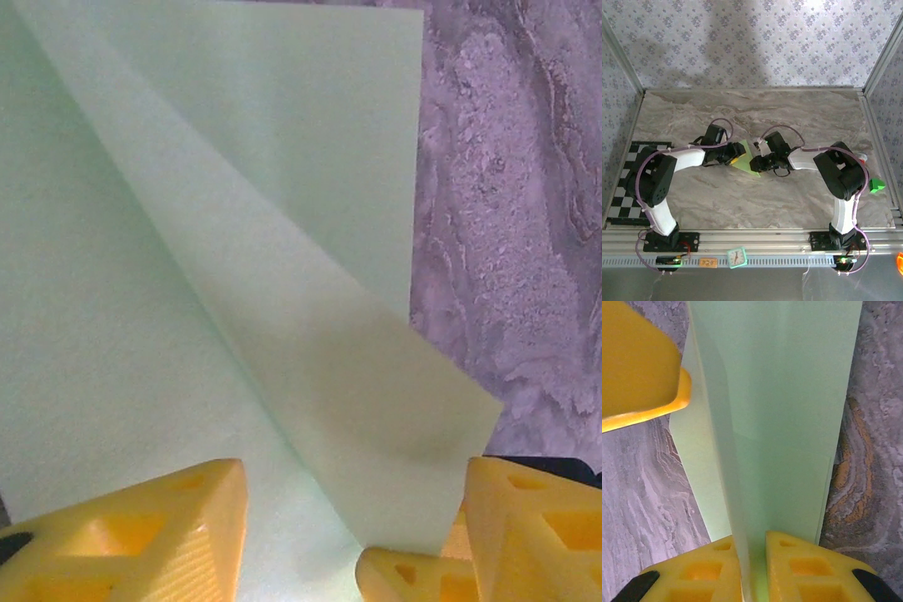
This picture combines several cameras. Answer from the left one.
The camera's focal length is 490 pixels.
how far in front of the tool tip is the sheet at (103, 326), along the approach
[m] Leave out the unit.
0.007
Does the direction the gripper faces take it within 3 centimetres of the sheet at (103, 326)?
Nope
